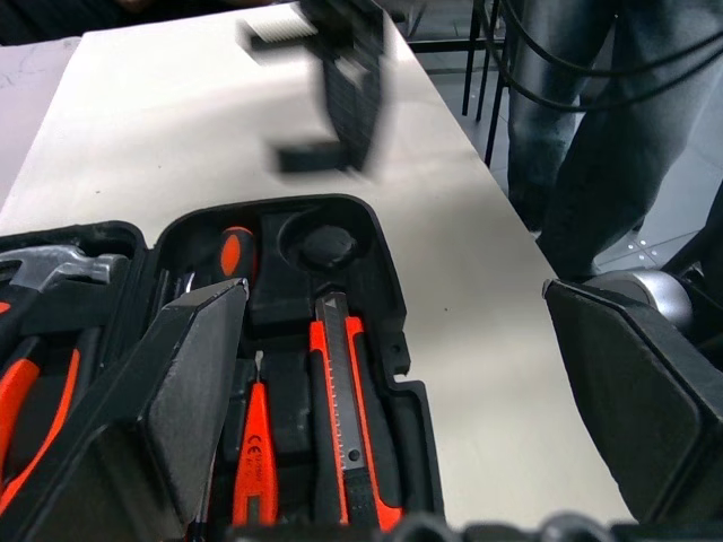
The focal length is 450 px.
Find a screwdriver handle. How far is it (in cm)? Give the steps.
Pixel: (237, 259)
Opposite edges: (219, 253), (257, 256)
Apparent size = √((257 - 219)² + (256 - 253)²) = 38 px
True size ≈ 2.3 cm
Distance = focal length · true size / apparent size = 450 · 2.3 / 38 = 27.2 cm
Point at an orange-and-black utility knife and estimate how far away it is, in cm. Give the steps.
Pixel: (357, 474)
Opposite edges: (314, 412), (383, 410)
Apparent size = √((383 - 314)² + (412 - 410)²) = 69 px
True size ≈ 3.1 cm
Distance = focal length · true size / apparent size = 450 · 3.1 / 69 = 20.2 cm
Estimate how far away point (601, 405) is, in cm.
8.0
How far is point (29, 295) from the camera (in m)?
0.246
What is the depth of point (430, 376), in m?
0.223
